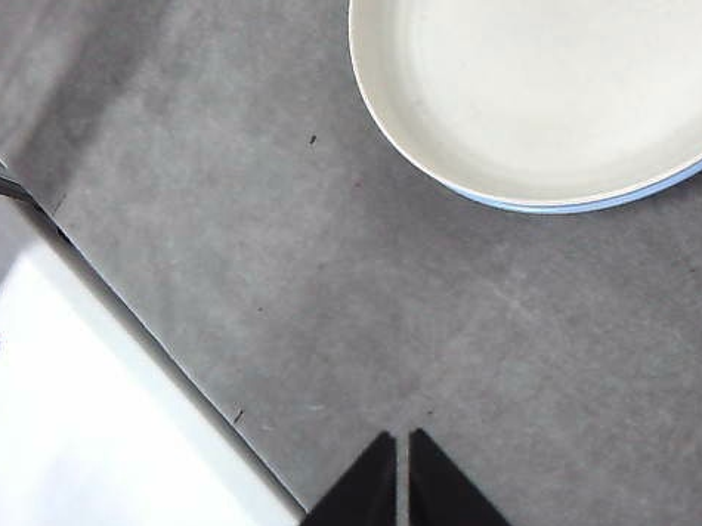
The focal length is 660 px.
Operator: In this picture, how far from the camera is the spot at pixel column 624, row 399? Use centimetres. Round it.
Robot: It's about 26 cm away.
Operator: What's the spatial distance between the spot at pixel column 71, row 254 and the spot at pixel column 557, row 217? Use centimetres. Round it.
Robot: Best guess: 33 cm.
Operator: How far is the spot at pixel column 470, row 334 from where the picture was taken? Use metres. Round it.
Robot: Its depth is about 0.30 m.
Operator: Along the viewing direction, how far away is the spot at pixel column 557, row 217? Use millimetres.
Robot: The spot at pixel column 557, row 217 sits about 295 mm away.
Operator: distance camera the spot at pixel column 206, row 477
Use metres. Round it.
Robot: It's roughly 0.36 m from the lens.
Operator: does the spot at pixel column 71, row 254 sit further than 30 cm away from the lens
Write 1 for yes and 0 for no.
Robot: 1
